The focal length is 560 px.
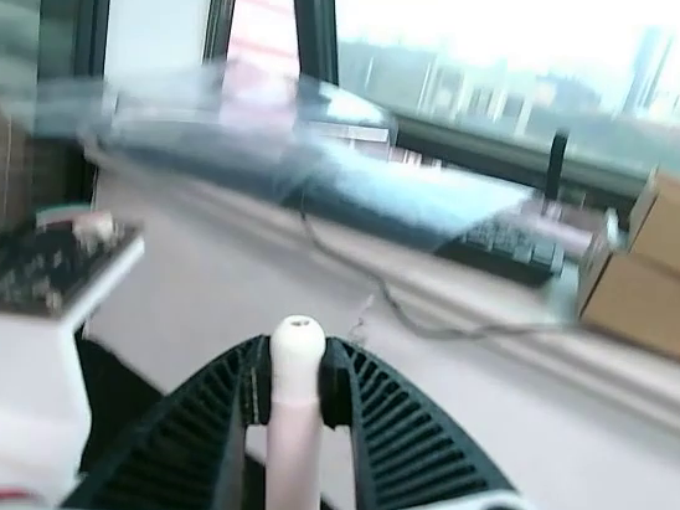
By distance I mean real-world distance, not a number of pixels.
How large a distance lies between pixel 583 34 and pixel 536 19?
0.061 m

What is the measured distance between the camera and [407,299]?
17.03 inches

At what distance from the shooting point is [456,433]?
9.8 centimetres

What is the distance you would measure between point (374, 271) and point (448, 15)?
474mm

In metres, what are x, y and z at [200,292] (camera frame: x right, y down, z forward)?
(-0.156, 0.042, 0.624)

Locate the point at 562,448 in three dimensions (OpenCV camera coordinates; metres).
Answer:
(0.158, 0.137, 0.395)

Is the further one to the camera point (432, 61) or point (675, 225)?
point (432, 61)

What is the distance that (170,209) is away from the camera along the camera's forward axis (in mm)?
637

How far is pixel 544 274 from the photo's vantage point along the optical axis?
1.398 feet

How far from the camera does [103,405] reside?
636mm

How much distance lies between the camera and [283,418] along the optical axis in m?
0.133

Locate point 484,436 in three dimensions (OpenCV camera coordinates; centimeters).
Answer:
(11.1, 14.0, 43.0)

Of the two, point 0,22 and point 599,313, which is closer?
point 599,313

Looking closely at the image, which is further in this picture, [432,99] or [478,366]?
[432,99]

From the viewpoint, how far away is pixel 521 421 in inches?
16.09

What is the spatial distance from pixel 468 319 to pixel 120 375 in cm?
48.1

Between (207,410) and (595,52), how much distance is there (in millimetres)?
717

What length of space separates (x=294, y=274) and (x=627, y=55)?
1.561 feet

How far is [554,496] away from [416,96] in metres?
0.583

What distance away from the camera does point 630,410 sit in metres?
0.357

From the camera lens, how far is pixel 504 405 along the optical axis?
414mm
